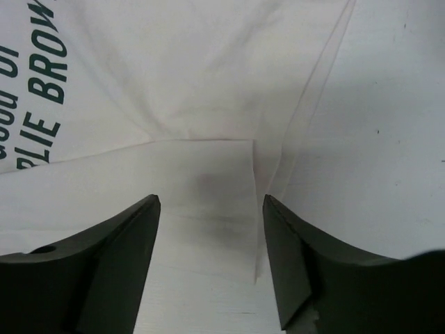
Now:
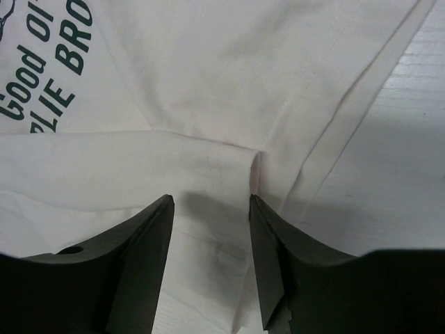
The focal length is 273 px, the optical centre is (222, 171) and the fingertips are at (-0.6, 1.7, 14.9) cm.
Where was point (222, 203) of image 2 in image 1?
[226, 187]
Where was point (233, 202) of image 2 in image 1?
[239, 185]
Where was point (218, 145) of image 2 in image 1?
[215, 142]
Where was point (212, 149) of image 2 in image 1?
[209, 146]
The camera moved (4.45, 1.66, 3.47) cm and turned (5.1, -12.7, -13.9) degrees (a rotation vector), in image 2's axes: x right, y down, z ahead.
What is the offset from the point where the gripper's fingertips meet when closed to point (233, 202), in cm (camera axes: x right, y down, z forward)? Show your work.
Same point in image 1: (239, 185)
Lens distortion: small
Without the rotation = (239, 185) rotated by (-5.1, 12.7, 13.9) degrees = (294, 222)
Parallax in x = 294 - 233 = 61 px
Pixels from centre = 294 - 222 = 72 px
Depth = (focal length · move right - pixels from centre · move ahead) / parallax = (273 · 4.45 - 72 · 3.47) / 61 = (1214.85 - 249.84) / 61 = 965.01 / 61 = 15.8 cm
Right of the camera = (x - centre x) · depth / focal length = (233 - 222) · 15.8 / 273 = 0.6 cm
Down from the camera = (y - centre y) · depth / focal length = (202 - 171) · 15.8 / 273 = 1.8 cm
From the fingertips = (right, down, depth) - fingertips = (0.6, 1.8, 15.8) - (-0.6, 1.7, 14.9) = (1.2, 0.1, 0.9) cm
Would the fingertips close on that exact spot? yes
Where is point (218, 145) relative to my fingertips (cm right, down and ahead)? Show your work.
Same point in image 1: (215, 142)
Lens distortion: small
Without the rotation = (215, 142) rotated by (-5.1, 12.7, 13.9) degrees = (280, 172)
Parallax in x = 280 - 218 = 62 px
Pixels from centre = 280 - 222 = 58 px
Depth = (focal length · move right - pixels from centre · move ahead) / parallax = (273 · 4.45 - 58 · 3.47) / 62 = (1214.85 - 201.26) / 62 = 1013.59 / 62 = 16.3 cm
Right of the camera = (x - centre x) · depth / focal length = (218 - 222) · 16.3 / 273 = -0.2 cm
Down from the camera = (y - centre y) · depth / focal length = (145 - 171) · 16.3 / 273 = -1.6 cm
From the fingertips = (right, down, depth) - fingertips = (-0.2, -1.6, 16.3) - (-0.6, 1.7, 14.9) = (0.4, -3.3, 1.4) cm
Would the fingertips close on that exact spot? no
